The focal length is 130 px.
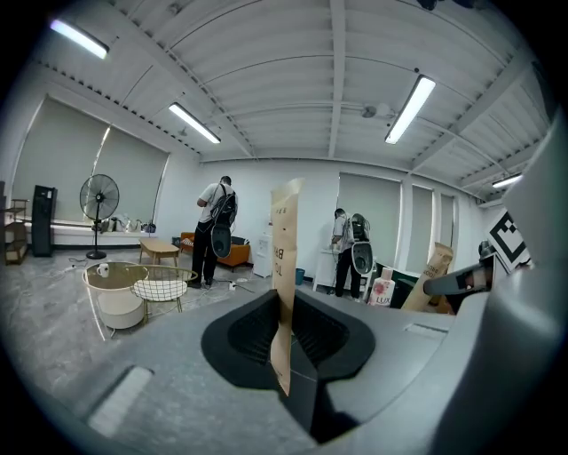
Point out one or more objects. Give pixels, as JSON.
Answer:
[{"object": "flat brown paper toothbrush pack", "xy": [285, 257]}]

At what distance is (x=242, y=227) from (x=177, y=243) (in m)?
2.156

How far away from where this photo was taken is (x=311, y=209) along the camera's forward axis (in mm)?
2905

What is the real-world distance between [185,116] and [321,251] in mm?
3234

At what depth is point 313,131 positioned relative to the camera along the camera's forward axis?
86.18 inches

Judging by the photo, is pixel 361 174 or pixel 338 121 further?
pixel 361 174

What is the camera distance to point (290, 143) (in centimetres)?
272.6

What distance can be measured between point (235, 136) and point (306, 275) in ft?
10.887

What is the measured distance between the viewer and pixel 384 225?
8.590 ft

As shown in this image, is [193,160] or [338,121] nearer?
[338,121]

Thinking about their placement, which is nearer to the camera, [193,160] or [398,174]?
[398,174]

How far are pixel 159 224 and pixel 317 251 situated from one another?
411.8cm

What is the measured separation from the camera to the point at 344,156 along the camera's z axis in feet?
8.584

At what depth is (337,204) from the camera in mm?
2870

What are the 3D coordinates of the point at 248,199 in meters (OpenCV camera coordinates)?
(-0.857, -0.659, 3.256)

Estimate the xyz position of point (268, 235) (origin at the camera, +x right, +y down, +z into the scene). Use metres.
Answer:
(-0.283, 0.186, 2.704)

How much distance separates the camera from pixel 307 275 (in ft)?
9.116

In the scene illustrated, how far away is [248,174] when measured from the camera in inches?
130.57
